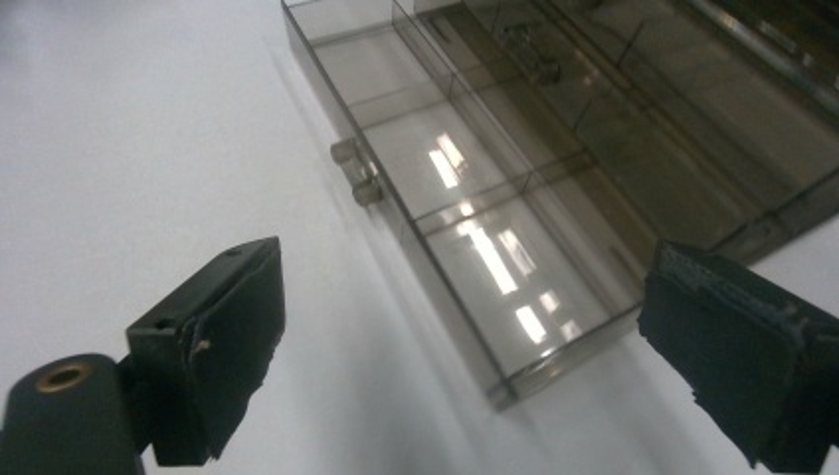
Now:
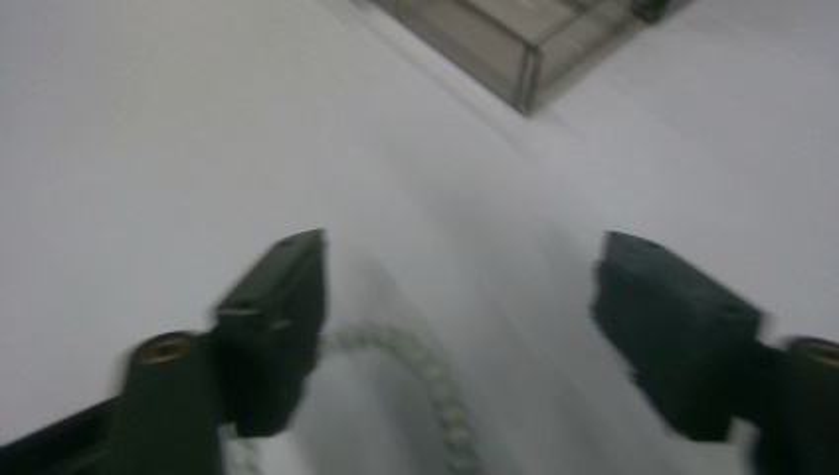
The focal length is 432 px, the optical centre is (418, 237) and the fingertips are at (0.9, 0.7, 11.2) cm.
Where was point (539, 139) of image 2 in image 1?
[500, 446]
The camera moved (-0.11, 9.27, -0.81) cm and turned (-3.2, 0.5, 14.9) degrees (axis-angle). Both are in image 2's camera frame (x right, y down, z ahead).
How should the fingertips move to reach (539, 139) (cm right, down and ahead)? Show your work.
Same point in image 1: (500, 446)
Lens distortion: small
With the camera's turn undone = (500, 446) rotated by (3.2, -0.5, -14.9) degrees = (541, 390)
Shift in y = 390 - 139 = 251 px
Pixels from centre = 390 - 237 = 153 px
Depth = (focal length × move down - pixels from centre × move ahead) / shift = (432 × 9.27 - 153 × (-0.81)) / 251 = (4004.64 - (-123.93)) / 251 = 4128.57 / 251 = 16.4 cm
Right of the camera = (x - centre x) × depth / focal length = (539 - 418) × 16.4 / 432 = 4.6 cm
Down from the camera = (y - centre y) × depth / focal length = (139 - 237) × 16.4 / 432 = -3.7 cm
From the fingertips = (right, down, depth) - fingertips = (4.6, -3.7, 16.4) - (0.9, 0.7, 11.2) = (3.7, -4.4, 5.2) cm
Between the fingers? no
